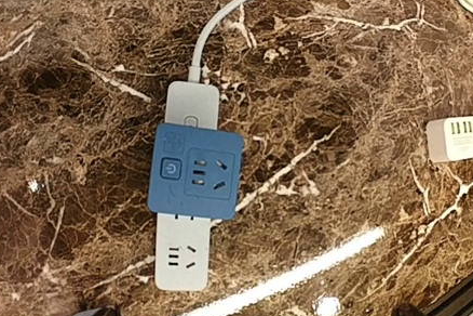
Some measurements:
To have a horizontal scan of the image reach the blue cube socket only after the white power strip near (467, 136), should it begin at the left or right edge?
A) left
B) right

B

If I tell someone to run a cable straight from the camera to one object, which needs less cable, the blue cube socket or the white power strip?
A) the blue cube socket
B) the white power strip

A

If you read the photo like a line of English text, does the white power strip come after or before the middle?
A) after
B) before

A

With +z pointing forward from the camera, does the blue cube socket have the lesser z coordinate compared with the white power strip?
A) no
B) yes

B

